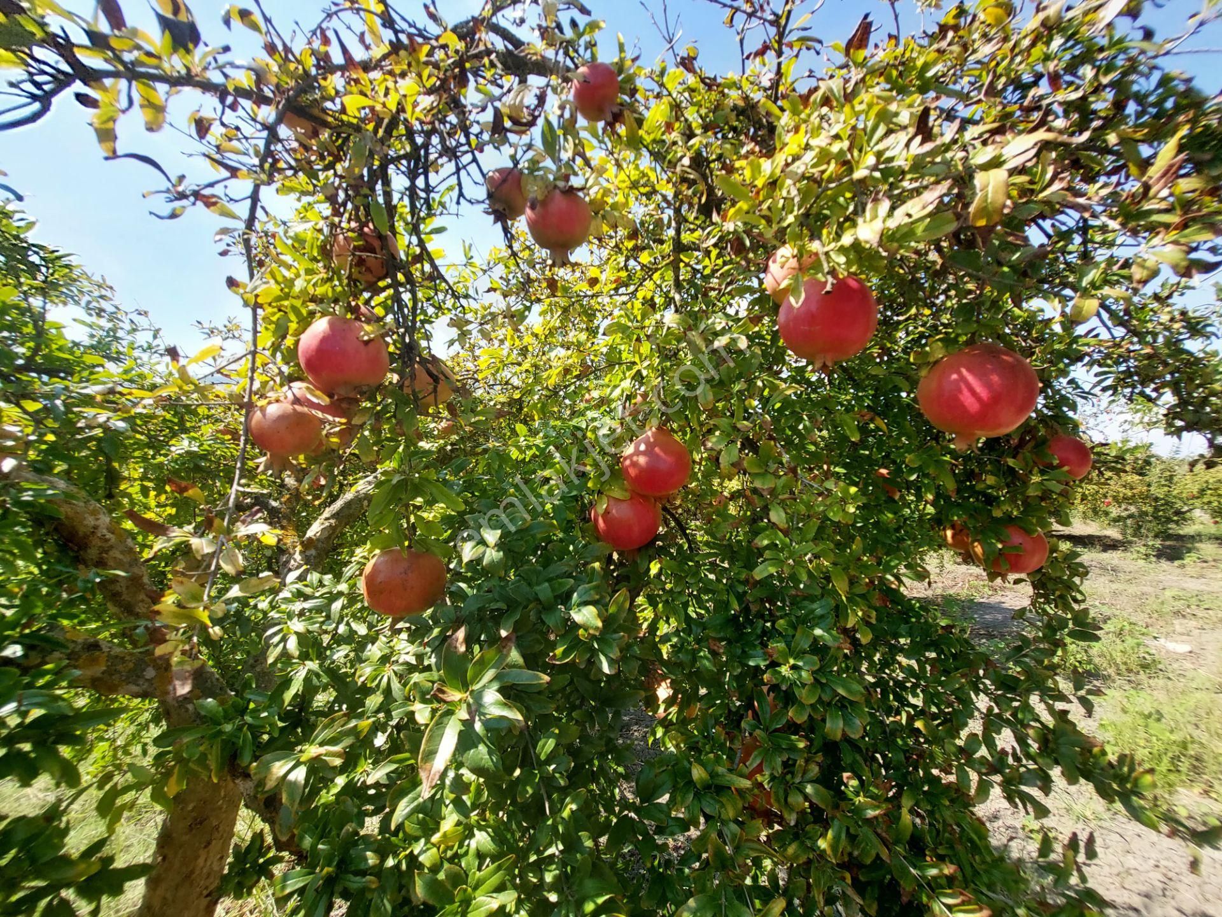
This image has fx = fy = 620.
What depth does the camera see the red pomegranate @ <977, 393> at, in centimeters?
That's 49 cm.
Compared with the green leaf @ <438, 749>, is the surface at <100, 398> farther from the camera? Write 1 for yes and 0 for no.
1
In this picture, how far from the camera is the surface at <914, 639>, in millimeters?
About 643 mm from the camera.
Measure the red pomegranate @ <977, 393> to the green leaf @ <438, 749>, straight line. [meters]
I get 0.48 m.
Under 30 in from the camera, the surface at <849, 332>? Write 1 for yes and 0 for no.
1
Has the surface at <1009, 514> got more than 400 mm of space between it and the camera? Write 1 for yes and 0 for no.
1
